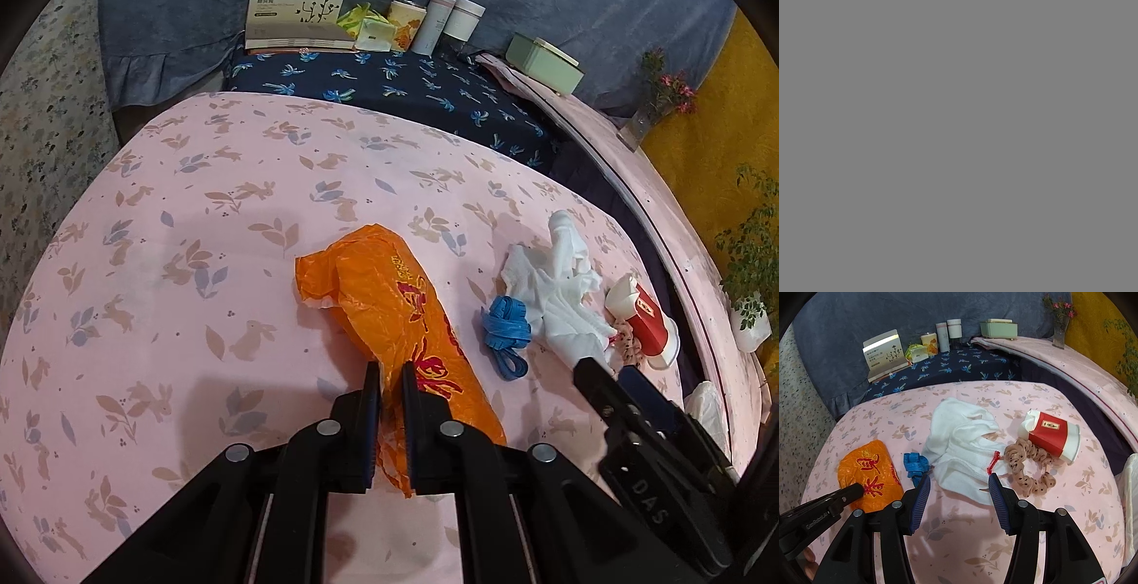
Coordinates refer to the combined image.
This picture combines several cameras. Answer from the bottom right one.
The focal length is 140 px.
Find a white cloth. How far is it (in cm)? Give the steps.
Position in the image: (963, 445)
Endpoints: (926, 439), (991, 458)
Size in the image = √((991 − 926)² + (458 − 439)²) = 68 px
Physical size ≈ 8.0 cm
Depth = focal length × physical size ÷ size in the image = 140 × 8.0 ÷ 68 = 16.5 cm
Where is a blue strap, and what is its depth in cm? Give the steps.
Position in the image: (914, 464)
Endpoints: (906, 471), (929, 465)
Size in the image = √((929 − 906)² + (471 − 465)²) = 24 px
Physical size ≈ 2.9 cm
Depth = focal length × physical size ÷ size in the image = 140 × 2.9 ÷ 24 = 16.9 cm
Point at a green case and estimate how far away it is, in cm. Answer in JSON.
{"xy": [997, 329], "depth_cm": 53.8}
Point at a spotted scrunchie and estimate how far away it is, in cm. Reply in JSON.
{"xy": [1028, 469], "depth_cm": 16.2}
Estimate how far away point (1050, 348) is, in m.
0.533
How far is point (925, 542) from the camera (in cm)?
12.1
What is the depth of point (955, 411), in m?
0.183
